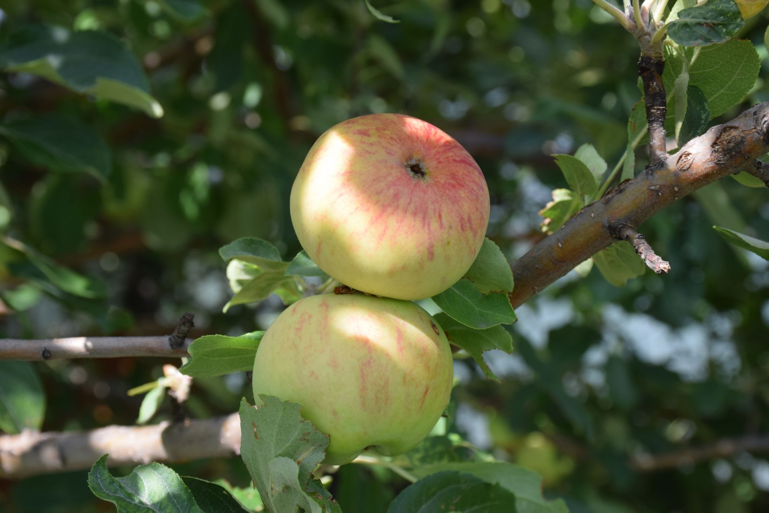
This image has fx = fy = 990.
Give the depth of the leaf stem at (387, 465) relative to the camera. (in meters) Approx. 0.429 m.
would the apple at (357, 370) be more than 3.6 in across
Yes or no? No.
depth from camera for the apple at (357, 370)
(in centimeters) Approx. 32.1 cm.
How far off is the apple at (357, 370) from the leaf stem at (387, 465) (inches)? Approx. 4.8 in.
